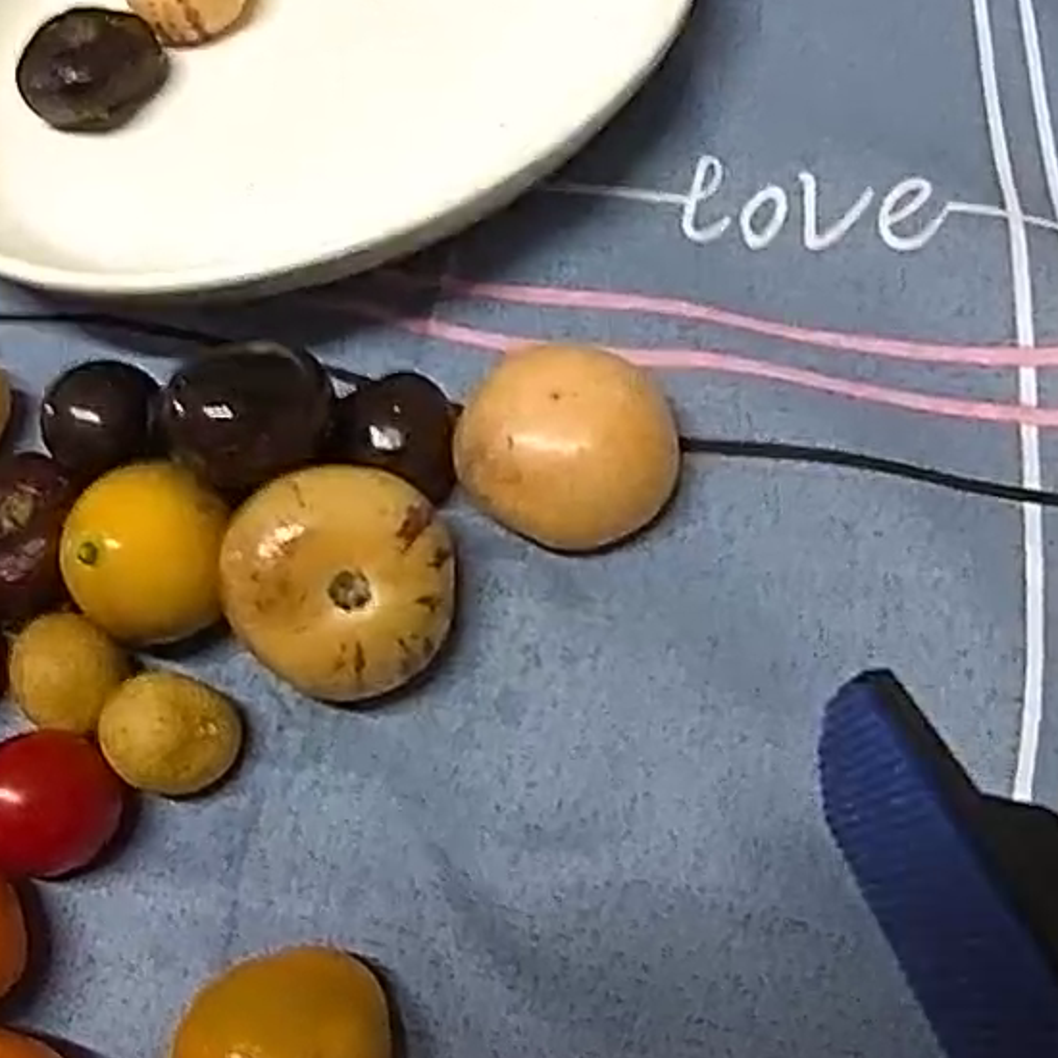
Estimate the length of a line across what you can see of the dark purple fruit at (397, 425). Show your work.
True size ≈ 2.6 cm
Endpoints: (340, 401), (451, 448)
Size in pixels = √((451 − 340)² + (448 − 401)²) = 121 px
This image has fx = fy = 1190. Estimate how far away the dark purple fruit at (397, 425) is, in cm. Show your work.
Distance = focal length × true size ÷ size in pixels = 1190 × 2.6 ÷ 121 = 25.6 cm
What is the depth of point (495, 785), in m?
0.22
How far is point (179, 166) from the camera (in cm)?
33.5
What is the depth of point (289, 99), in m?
0.34
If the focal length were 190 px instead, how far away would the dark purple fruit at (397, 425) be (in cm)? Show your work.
Distance = focal length × true size ÷ size in pixels = 190 × 2.6 ÷ 121 = 4.1 cm
